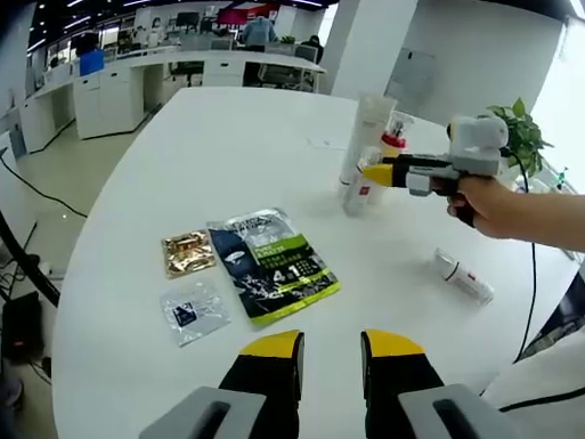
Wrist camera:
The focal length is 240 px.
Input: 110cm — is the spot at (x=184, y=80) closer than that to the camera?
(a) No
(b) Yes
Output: (a)
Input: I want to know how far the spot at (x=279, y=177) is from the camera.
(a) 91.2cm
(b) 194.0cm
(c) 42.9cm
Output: (c)
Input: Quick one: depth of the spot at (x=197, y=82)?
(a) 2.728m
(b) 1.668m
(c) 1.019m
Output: (a)
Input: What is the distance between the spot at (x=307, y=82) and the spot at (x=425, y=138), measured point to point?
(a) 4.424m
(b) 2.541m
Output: (b)
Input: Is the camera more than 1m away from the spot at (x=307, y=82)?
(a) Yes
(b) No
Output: (a)
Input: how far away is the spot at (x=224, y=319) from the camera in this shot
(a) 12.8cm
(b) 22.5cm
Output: (b)
